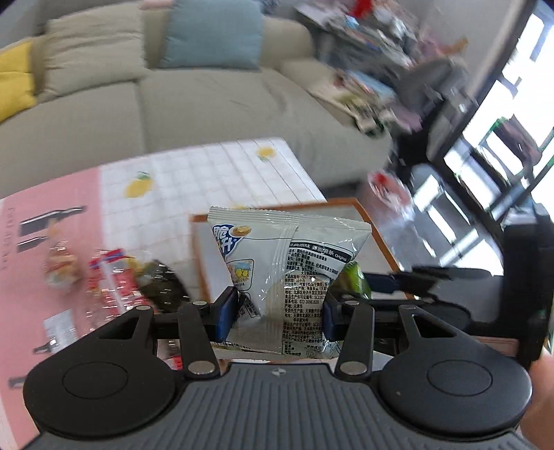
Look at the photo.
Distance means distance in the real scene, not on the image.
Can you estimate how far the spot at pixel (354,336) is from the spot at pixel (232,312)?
~0.067 metres
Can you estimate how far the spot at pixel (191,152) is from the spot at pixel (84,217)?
~0.299 metres
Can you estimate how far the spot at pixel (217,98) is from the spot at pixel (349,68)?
~1.016 metres
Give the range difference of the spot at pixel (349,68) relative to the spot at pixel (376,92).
~0.379 metres
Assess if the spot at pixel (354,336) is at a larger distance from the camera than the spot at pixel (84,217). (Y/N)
N
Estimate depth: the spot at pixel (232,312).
~0.122 metres
